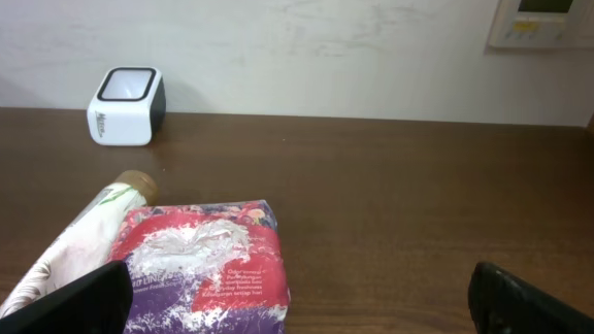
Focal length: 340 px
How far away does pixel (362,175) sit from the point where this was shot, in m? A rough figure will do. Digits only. 0.46
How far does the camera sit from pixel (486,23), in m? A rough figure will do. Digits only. 0.55
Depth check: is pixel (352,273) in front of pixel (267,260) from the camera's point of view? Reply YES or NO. NO
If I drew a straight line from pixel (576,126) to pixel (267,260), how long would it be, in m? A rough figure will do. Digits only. 0.71
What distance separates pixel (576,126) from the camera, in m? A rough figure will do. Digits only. 0.65
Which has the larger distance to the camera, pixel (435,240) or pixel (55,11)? pixel (55,11)
